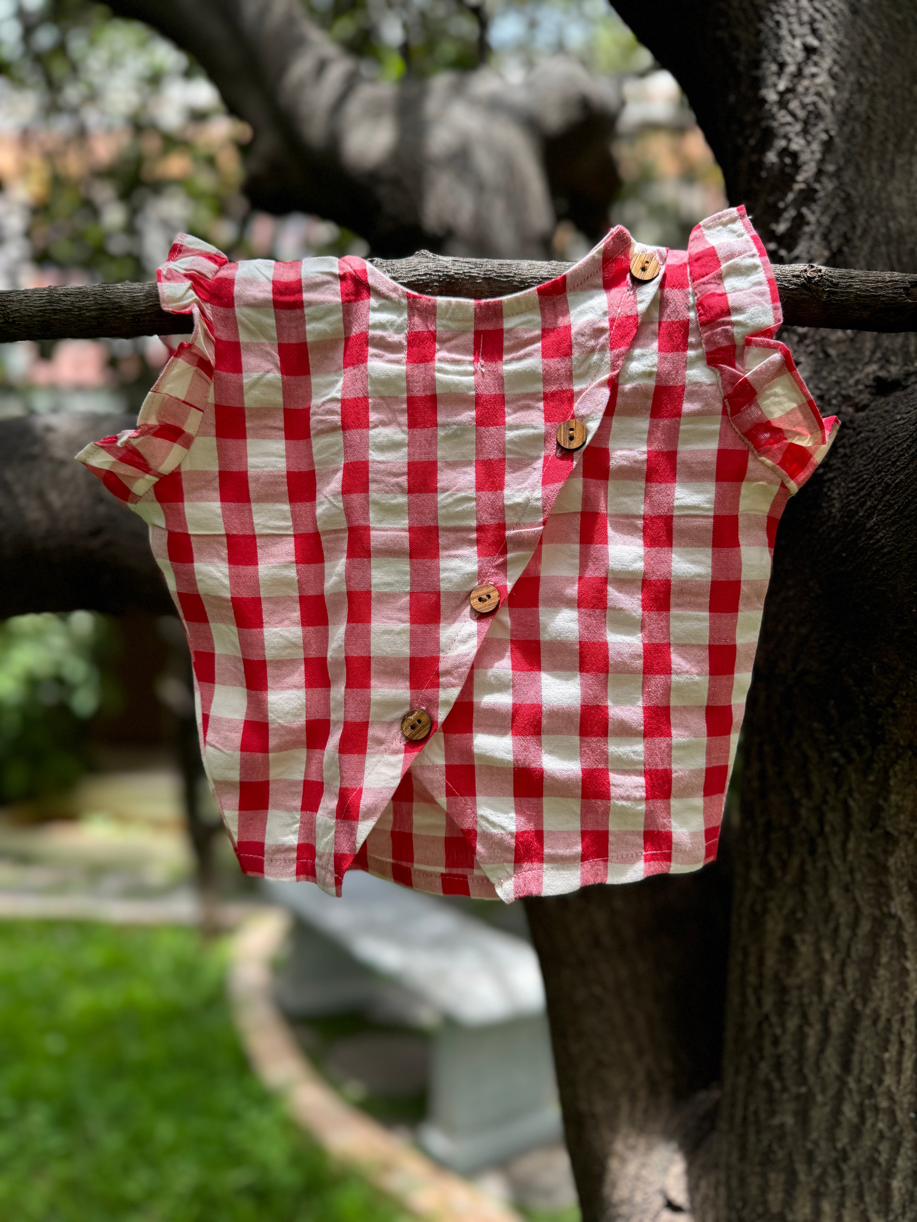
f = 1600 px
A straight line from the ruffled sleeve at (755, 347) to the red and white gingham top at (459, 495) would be 144 mm long.
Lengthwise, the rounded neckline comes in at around 129 mm.
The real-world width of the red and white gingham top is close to 315 mm.
